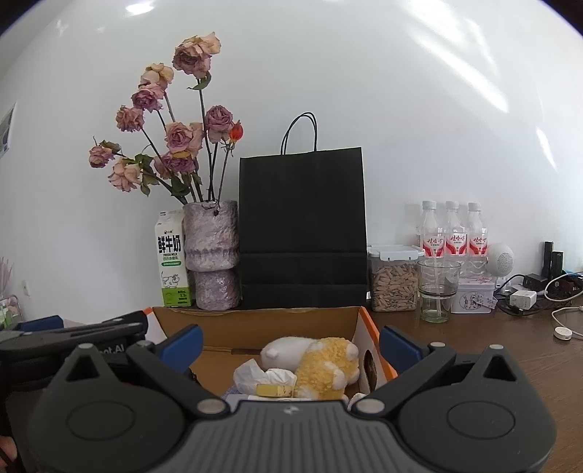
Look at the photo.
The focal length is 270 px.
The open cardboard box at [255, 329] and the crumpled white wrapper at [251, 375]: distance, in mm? It comes to 142 mm.
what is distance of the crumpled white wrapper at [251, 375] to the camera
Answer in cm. Around 23.8 cm.
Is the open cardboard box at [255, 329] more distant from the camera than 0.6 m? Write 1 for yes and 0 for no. 0
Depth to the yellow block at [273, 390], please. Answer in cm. Looks like 21.5 cm.
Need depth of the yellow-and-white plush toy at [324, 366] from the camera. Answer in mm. Approximately 245 mm.
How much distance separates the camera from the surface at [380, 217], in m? The depth is 0.589 m.
